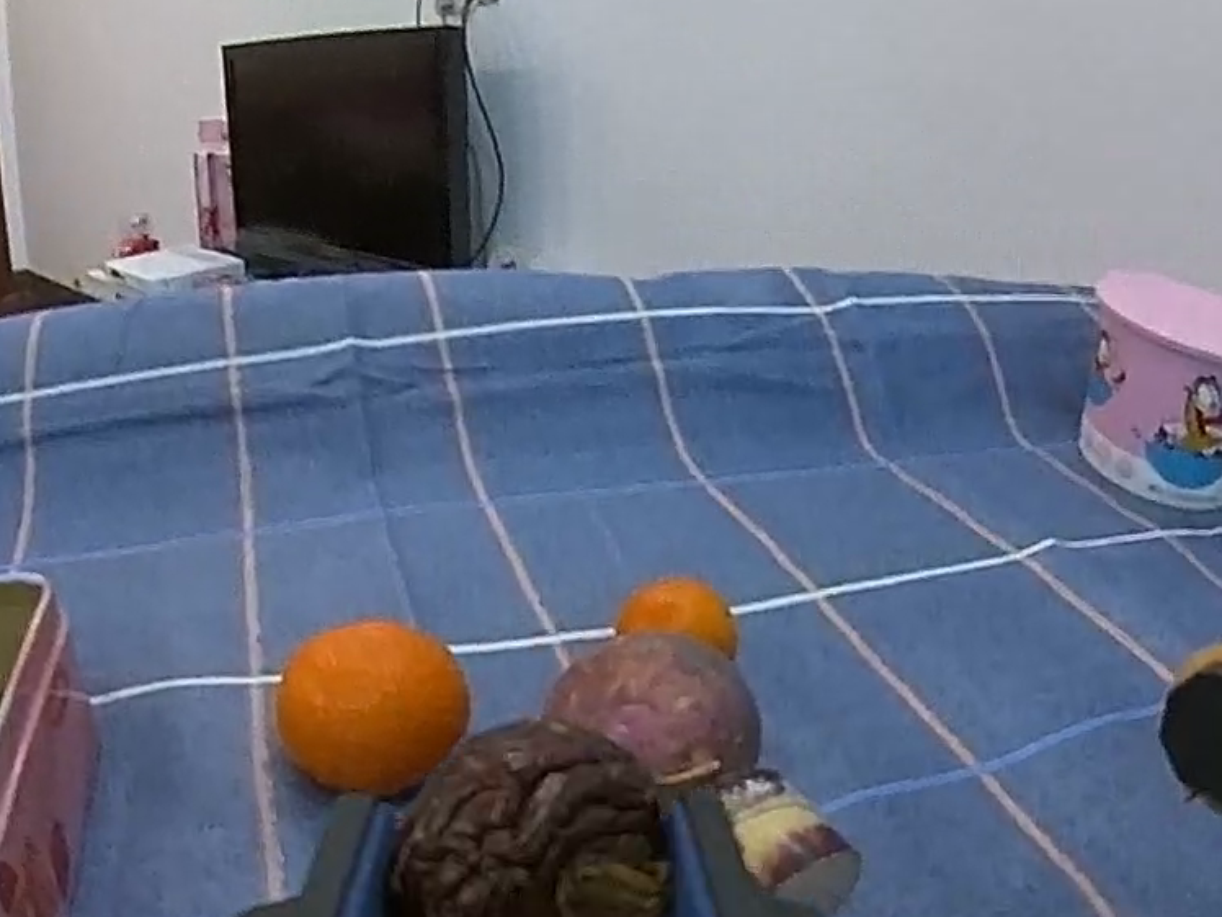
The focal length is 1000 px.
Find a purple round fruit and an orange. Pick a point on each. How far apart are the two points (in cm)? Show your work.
Purple round fruit: at (659, 695), depth ≈ 20.2 cm
Orange: at (370, 703), depth ≈ 22.3 cm
Gap across the image ≈ 6.3 cm
Depth gap = 22.3 − 20.2 = 2.1 cm
Straight-line distance = √(gap across the image² + depth gap²) = √(6.3² + 2.1²) = 6.6 cm
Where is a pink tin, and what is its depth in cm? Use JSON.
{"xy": [1177, 401], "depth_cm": 36.4}
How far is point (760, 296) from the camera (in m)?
0.445
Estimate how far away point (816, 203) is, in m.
1.249
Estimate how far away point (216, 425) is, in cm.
38.3
